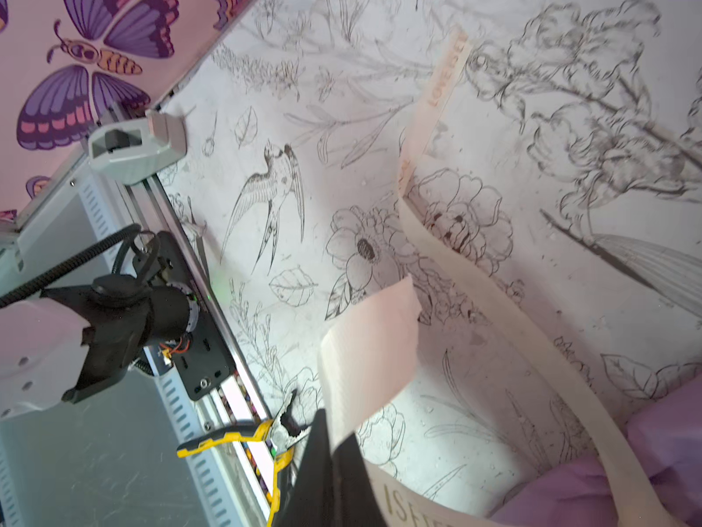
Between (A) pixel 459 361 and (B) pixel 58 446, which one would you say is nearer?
(A) pixel 459 361

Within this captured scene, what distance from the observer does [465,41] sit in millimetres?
293

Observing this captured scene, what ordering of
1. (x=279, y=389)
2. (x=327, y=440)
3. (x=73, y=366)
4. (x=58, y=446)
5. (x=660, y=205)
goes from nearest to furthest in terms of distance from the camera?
(x=327, y=440) → (x=73, y=366) → (x=660, y=205) → (x=279, y=389) → (x=58, y=446)

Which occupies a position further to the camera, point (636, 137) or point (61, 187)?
point (61, 187)

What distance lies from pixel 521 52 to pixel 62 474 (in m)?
0.749

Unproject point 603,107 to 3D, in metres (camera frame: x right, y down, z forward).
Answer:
(0.210, -0.123, 0.263)

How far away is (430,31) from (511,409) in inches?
13.52

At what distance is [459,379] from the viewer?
28.2 cm

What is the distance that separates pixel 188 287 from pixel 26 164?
337mm

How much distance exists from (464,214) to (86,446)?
56.7 cm

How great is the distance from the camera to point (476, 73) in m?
0.289

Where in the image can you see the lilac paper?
(700, 434)

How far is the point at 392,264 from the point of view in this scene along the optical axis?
11.87 inches

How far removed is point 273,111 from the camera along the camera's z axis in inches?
13.58

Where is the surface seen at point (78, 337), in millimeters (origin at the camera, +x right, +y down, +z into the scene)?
(-199, 50, 202)

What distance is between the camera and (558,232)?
0.876 ft

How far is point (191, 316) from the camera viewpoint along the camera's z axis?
340mm

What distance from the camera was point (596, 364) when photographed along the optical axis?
25.7 centimetres
